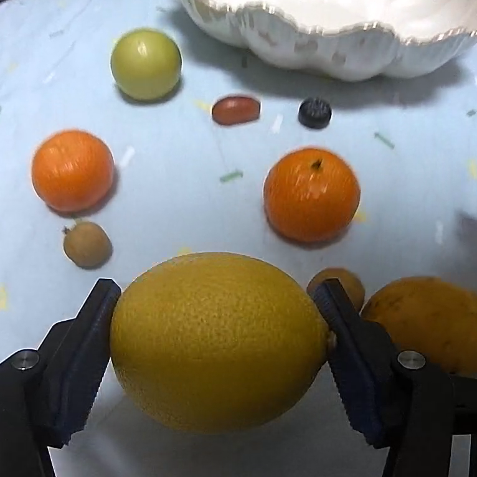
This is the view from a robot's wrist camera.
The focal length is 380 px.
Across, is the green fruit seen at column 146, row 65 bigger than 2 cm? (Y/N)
Y.
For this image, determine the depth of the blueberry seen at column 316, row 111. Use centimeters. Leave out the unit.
23.4
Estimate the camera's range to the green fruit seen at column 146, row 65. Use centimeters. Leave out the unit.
23.1
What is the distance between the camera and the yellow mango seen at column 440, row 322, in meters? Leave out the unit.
0.125
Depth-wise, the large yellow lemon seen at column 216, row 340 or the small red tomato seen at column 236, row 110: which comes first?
large yellow lemon
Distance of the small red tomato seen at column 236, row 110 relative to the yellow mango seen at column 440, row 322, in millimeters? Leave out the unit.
168
